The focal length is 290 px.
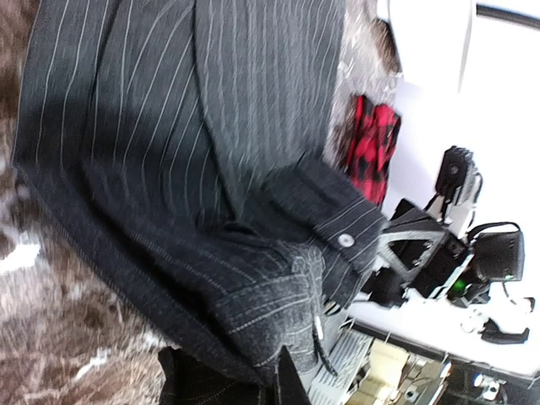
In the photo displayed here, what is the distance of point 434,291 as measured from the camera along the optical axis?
242mm

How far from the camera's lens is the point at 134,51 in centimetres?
11.3

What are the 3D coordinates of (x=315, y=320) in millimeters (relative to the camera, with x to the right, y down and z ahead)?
(22, 48, 112)

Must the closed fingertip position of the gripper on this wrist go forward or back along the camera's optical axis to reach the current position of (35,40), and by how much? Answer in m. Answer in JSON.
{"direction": "back", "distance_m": 0.017}

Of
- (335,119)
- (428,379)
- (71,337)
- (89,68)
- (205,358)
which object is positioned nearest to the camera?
(205,358)

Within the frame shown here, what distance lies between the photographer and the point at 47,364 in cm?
11.0

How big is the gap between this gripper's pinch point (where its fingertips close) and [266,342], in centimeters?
1.7

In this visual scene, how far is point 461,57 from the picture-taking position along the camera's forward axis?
0.40 metres

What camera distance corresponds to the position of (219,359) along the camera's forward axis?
7.3 cm

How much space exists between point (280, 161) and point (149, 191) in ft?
0.39

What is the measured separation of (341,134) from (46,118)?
34.9 centimetres

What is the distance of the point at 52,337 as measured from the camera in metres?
0.11

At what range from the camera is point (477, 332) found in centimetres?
44.8

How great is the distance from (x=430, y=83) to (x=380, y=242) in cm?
54.7

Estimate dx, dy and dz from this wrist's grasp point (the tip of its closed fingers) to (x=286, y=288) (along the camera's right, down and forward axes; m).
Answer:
(0.006, -0.025, 0.005)

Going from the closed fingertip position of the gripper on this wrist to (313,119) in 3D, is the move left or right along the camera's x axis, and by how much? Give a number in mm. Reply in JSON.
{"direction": "right", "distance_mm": 44}

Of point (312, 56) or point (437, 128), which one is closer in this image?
point (312, 56)

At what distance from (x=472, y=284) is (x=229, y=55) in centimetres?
38.3

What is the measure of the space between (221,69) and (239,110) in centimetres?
3.1

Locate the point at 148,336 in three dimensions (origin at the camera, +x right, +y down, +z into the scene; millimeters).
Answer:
(-78, 91, 174)

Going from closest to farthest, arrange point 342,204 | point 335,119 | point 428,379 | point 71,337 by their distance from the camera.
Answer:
point 71,337 < point 342,204 < point 335,119 < point 428,379

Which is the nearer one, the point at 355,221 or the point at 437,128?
the point at 355,221

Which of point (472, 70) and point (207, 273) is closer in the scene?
point (207, 273)

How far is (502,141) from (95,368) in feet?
2.96

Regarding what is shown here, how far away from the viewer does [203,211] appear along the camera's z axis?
0.17m

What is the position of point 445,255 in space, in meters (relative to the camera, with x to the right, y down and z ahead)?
(0.180, 0.051, 0.242)

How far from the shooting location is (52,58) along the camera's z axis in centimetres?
8.4
